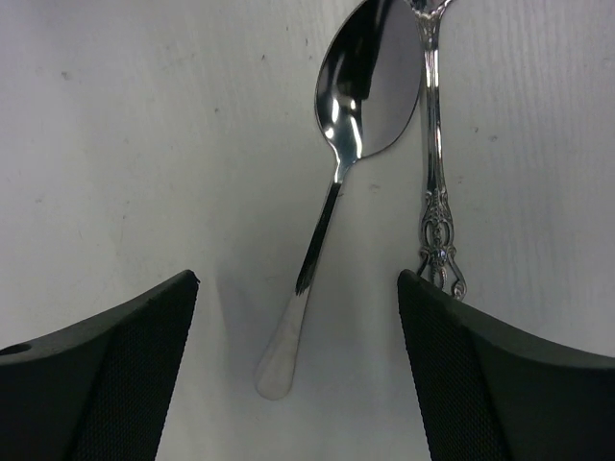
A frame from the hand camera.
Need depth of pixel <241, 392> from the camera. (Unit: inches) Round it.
7

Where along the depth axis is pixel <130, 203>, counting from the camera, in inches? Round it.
7

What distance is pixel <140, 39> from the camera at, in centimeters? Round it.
15

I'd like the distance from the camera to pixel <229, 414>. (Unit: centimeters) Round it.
19

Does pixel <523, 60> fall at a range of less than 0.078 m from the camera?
No.

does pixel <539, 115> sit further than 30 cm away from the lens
No.

